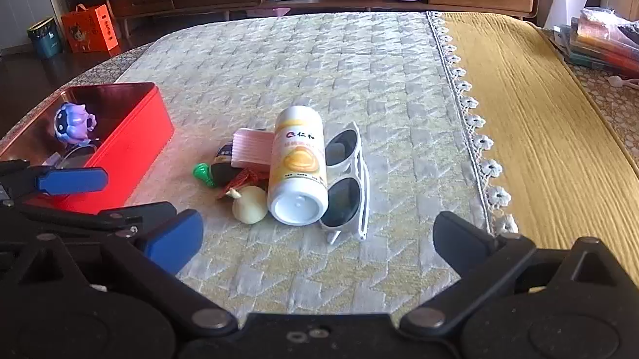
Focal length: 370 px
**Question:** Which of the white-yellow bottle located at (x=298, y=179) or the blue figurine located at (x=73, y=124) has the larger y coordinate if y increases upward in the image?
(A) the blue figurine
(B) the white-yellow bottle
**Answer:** A

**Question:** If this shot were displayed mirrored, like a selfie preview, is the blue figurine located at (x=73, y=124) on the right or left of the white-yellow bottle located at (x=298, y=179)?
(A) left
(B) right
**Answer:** B

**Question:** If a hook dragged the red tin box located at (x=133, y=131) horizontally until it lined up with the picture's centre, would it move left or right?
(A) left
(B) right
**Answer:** B

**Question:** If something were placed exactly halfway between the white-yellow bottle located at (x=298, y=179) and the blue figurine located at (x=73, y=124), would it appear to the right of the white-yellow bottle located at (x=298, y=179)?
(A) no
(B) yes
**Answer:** A

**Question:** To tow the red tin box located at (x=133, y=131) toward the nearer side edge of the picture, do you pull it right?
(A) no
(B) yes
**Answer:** A

